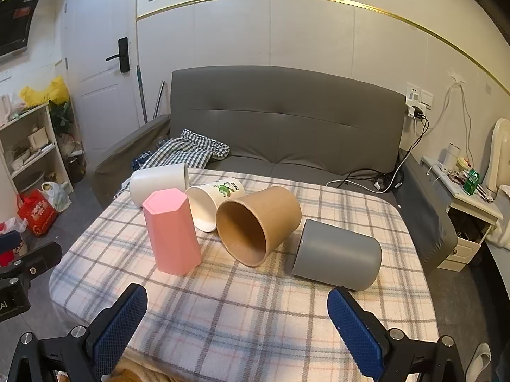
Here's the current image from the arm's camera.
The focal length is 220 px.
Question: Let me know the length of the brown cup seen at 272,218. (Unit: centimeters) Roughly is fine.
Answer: 11

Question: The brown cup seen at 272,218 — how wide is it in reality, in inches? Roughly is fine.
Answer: 3

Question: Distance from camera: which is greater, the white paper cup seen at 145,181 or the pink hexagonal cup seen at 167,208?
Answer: white paper cup

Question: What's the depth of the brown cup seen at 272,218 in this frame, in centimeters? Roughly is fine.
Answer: 24

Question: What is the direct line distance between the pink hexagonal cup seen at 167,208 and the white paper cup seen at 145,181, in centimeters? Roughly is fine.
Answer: 15

